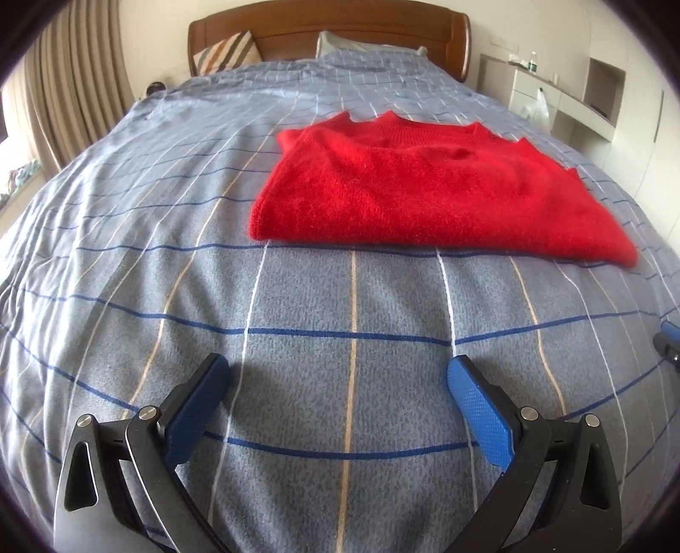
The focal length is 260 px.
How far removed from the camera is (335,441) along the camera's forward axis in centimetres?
7.8

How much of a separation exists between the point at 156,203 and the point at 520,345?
0.897ft

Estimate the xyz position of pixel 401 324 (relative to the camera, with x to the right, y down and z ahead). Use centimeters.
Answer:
(2.7, 1.7, 10.8)

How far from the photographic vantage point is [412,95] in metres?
0.519

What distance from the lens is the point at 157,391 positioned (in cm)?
8.7

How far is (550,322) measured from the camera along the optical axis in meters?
0.103

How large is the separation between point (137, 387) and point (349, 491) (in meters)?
0.099

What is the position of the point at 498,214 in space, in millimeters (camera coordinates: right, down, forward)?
(101, -43, 138)

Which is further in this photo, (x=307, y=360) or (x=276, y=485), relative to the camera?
(x=307, y=360)

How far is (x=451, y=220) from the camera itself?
13.2 cm

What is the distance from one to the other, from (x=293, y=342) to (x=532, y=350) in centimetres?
10.9

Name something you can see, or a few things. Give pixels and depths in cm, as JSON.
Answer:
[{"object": "red sweater", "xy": [425, 191], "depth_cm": 15.2}, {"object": "bed", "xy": [298, 361], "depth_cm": 9.8}]

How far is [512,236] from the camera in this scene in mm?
130

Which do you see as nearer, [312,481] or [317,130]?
[312,481]

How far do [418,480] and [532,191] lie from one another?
21.4 centimetres

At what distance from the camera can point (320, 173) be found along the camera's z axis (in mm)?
155

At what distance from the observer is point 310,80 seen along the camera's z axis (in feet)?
2.450

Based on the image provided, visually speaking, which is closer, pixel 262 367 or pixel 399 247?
pixel 262 367
